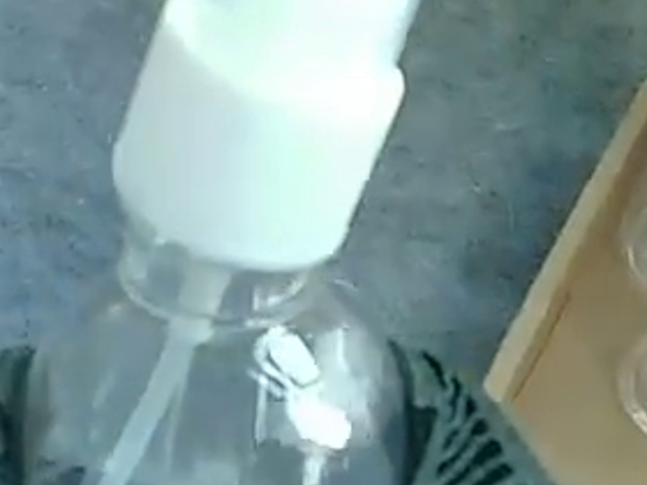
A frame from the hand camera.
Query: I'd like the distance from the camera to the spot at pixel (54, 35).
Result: 355 mm
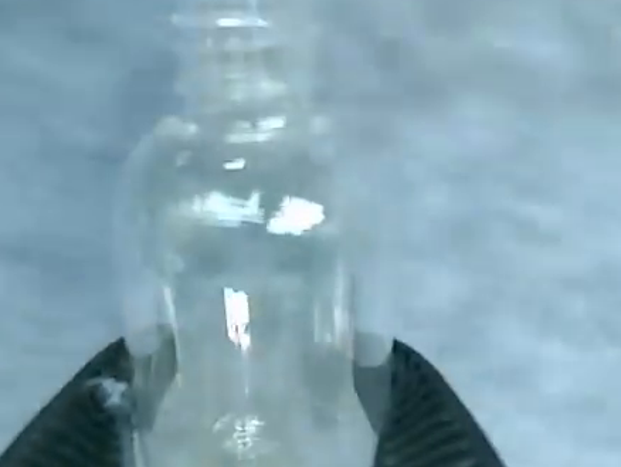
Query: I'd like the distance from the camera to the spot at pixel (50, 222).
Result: 114 mm
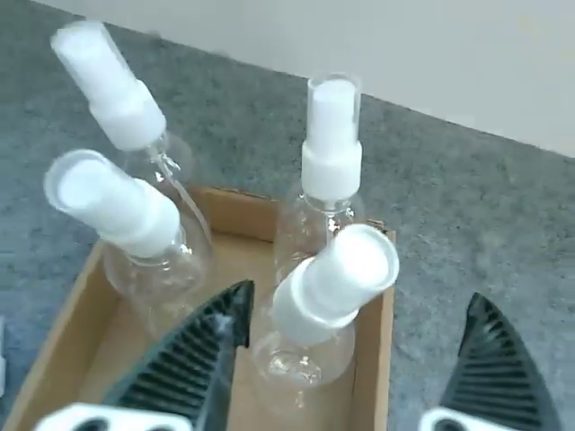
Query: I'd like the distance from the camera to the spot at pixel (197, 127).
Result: 311 mm
